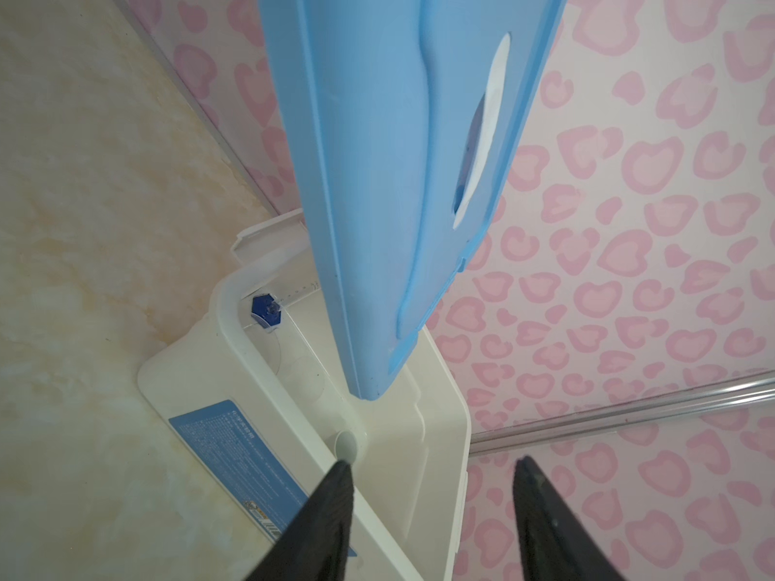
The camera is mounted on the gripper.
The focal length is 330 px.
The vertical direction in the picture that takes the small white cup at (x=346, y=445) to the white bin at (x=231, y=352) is up.
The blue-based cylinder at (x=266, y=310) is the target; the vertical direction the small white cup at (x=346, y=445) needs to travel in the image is up.
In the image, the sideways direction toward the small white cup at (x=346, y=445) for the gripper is left.
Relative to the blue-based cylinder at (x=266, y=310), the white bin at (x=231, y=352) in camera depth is closer.
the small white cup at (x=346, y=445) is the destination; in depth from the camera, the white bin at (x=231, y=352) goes farther
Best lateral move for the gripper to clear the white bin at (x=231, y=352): right.
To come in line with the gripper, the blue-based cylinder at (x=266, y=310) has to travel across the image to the right.
